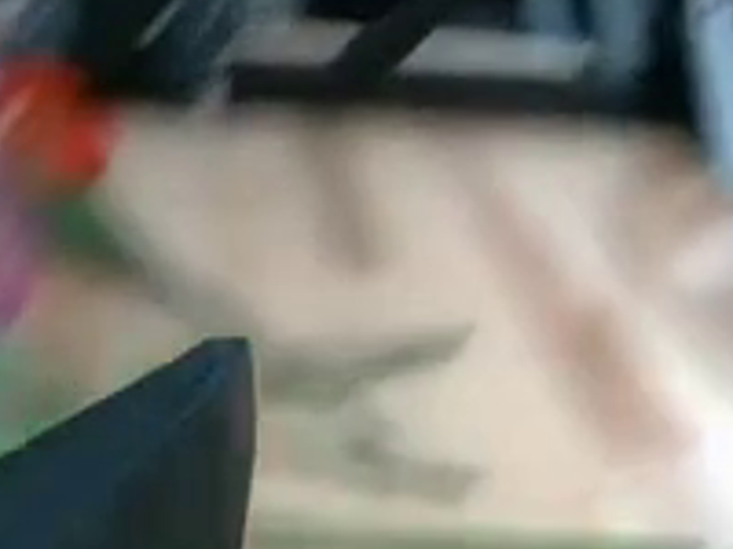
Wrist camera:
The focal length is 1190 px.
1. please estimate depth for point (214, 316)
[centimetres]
50.9
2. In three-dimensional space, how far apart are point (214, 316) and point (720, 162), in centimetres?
37.4
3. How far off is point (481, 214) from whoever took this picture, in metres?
0.639
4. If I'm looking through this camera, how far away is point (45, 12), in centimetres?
77.1
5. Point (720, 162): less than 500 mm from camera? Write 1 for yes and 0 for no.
0
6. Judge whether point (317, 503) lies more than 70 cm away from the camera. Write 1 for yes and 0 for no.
0
